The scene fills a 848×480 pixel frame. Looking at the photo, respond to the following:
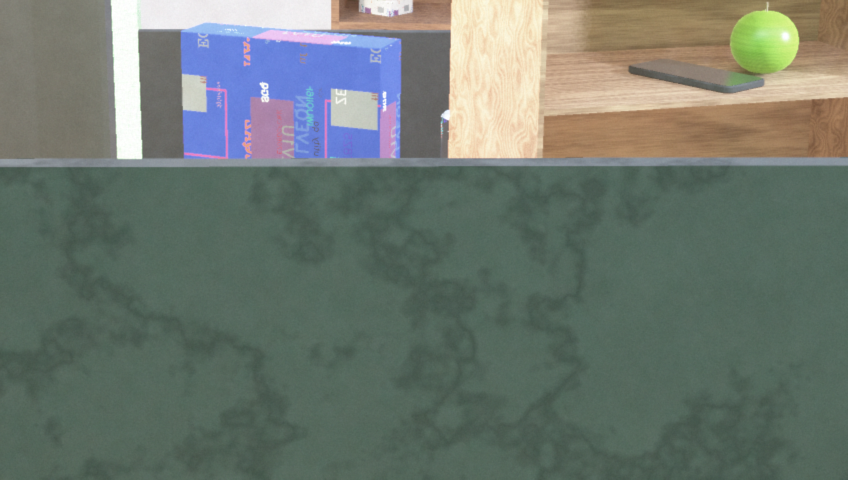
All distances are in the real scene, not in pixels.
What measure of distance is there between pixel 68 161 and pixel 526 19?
73.4 centimetres

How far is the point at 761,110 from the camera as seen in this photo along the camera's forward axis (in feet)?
6.743

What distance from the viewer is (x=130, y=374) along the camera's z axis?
3.526ft

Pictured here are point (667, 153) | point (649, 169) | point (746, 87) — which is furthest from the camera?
point (667, 153)

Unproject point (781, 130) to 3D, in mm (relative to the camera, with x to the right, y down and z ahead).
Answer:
(438, -134, 2073)

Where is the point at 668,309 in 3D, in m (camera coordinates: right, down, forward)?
(0.157, 0.045, 1.087)

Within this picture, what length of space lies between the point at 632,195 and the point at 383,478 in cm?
24.7

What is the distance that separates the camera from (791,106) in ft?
6.782

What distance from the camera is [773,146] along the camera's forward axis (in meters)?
2.076

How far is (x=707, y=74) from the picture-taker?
5.937 feet

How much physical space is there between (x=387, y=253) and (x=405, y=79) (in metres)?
1.440

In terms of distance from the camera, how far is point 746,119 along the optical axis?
205.2 cm

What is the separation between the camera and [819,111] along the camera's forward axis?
2060 millimetres

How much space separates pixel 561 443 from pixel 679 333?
0.106 m

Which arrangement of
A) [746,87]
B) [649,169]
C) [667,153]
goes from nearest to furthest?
[649,169], [746,87], [667,153]

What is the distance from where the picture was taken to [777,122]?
2067 millimetres

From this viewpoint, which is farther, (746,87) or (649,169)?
(746,87)

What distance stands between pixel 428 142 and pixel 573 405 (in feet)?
4.708

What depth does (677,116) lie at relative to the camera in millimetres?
2020

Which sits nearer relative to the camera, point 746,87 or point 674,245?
point 674,245

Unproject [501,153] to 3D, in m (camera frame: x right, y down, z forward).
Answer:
(0.081, -0.091, 1.778)

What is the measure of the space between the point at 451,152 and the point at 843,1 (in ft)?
1.641

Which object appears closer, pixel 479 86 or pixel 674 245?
pixel 674 245
